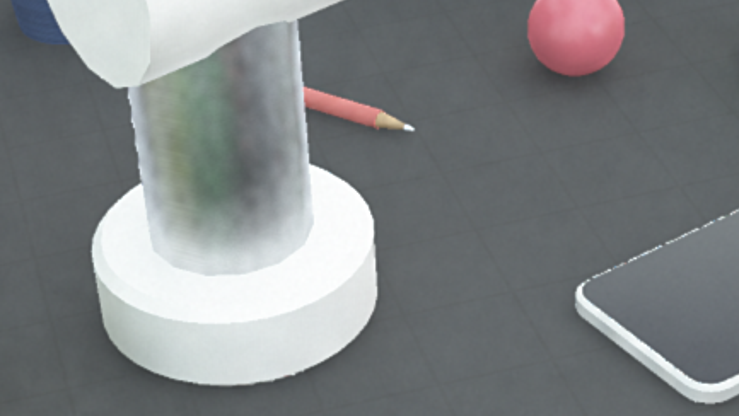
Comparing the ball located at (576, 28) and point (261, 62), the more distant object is the ball located at (576, 28).
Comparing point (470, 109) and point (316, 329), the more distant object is point (470, 109).
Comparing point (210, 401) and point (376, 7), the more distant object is point (376, 7).
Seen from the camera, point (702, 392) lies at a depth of 0.639 m.
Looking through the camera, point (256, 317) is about 0.642 m away.
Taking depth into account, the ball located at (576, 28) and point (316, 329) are 0.205 m apart.
